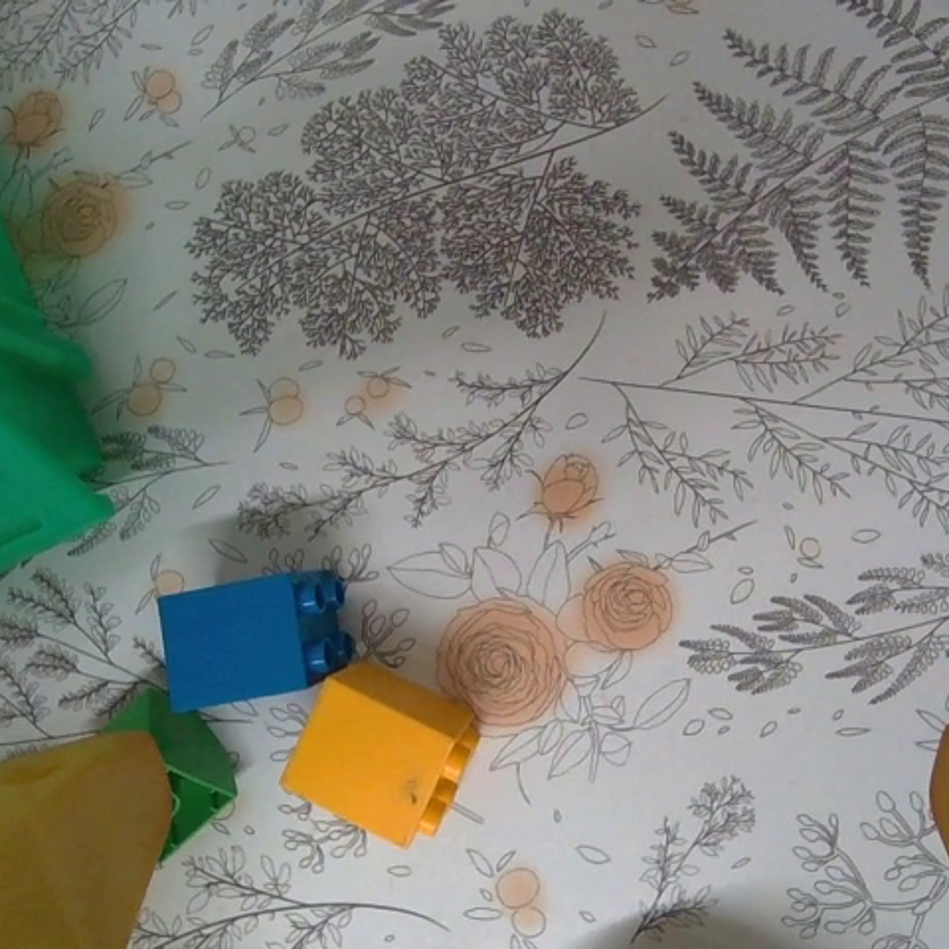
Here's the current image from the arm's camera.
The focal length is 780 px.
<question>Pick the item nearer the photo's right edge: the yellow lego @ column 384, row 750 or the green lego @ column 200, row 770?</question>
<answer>the yellow lego</answer>
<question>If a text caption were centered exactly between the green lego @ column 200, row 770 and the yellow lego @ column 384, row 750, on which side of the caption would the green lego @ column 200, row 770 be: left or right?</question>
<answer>left</answer>
